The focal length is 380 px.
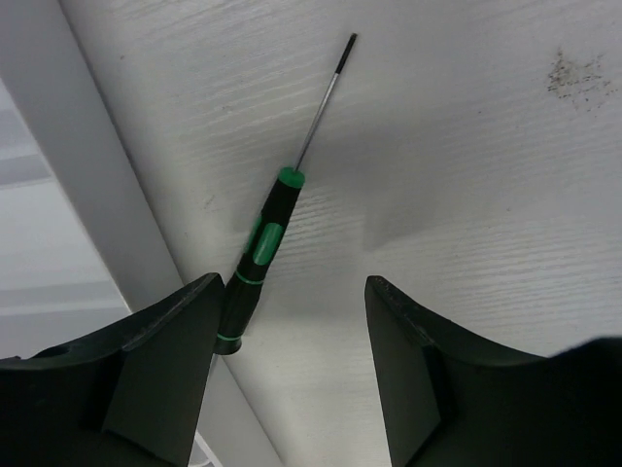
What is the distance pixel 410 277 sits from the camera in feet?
0.544

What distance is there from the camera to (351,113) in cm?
13.0

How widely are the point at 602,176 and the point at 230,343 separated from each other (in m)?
0.163

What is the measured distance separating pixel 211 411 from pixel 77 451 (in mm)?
133

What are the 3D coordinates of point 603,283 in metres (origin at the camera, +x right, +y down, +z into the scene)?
(0.124, 0.018, 0.157)

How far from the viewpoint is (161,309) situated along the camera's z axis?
0.339ft

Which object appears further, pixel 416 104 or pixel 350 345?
pixel 350 345

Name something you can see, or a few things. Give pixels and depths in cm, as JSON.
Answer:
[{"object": "green-black screwdriver", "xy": [264, 243], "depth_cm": 15.2}, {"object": "white tray", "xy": [101, 194], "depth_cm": 12.7}, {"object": "table", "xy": [466, 175], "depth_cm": 13.8}]

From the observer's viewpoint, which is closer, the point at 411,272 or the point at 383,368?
the point at 383,368

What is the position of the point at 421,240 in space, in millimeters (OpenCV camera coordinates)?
(47, 1, 155)

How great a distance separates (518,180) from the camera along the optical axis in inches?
5.37

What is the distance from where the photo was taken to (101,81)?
0.132 m

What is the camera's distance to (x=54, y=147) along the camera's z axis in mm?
110

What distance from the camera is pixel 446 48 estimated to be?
116mm

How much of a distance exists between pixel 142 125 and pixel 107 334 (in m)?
0.085

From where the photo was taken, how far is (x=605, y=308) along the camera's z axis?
0.164 metres

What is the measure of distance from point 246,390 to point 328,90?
175 millimetres

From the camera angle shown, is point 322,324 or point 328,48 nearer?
point 328,48
